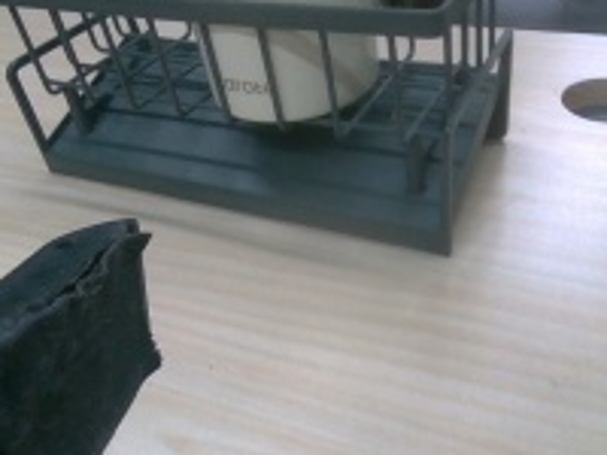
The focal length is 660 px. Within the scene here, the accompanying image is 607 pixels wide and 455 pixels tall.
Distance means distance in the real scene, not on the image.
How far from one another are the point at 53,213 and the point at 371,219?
0.551ft

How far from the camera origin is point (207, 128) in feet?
1.13

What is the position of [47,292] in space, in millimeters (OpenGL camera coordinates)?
(-28, -7, -76)

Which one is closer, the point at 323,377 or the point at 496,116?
the point at 323,377

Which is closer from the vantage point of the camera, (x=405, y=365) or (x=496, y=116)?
(x=405, y=365)

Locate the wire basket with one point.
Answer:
(180, 68)

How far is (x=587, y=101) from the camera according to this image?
0.37 meters

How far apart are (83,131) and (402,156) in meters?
0.18

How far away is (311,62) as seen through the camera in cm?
26.4

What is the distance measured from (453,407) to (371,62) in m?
0.15

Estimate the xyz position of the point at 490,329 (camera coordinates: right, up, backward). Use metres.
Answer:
(0.070, -0.038, -0.241)

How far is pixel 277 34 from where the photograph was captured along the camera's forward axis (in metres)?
0.26

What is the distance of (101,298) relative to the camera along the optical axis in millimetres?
84

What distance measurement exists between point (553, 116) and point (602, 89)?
0.166 feet

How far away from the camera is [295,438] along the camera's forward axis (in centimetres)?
22.0

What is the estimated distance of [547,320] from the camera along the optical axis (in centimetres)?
24.0

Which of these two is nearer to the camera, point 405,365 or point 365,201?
point 405,365

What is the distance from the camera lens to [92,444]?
3.27 inches
